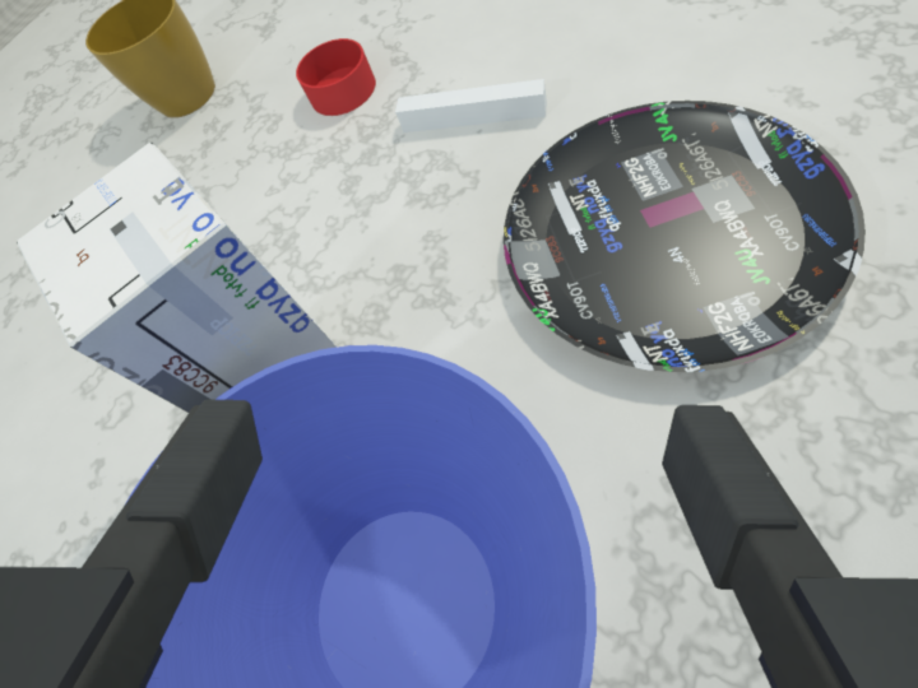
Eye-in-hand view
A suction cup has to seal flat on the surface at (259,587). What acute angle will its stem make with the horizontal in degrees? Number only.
27

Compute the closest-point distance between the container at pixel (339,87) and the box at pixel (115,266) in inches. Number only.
6.5

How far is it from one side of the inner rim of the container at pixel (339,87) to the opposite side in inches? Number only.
1.8

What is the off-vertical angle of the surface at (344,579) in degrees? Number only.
90

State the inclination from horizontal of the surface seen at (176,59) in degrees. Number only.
84

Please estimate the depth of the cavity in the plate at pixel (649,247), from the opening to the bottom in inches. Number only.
0.4

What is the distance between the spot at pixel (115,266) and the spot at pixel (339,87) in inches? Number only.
9.8

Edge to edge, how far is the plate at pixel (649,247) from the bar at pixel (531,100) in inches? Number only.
1.3

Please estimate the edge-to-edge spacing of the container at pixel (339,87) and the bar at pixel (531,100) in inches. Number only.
1.5

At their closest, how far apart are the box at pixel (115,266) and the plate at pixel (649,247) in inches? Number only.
3.3

